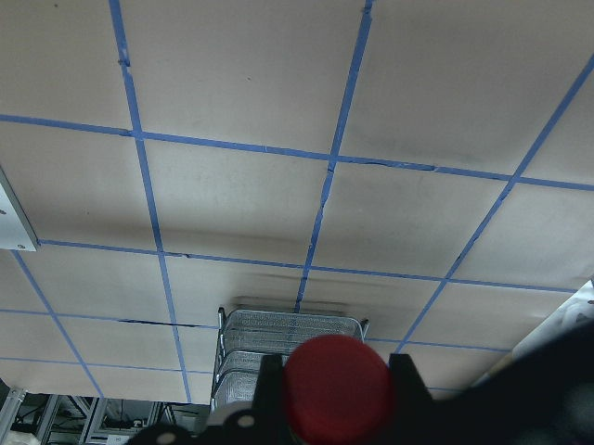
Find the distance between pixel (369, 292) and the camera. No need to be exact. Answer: 74 cm
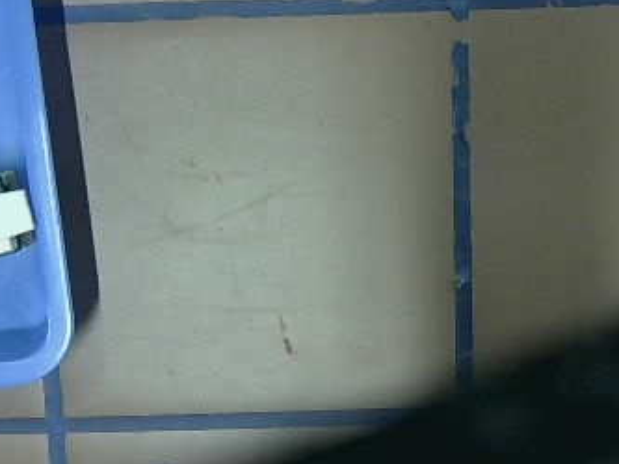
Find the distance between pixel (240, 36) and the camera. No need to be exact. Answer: 46 cm
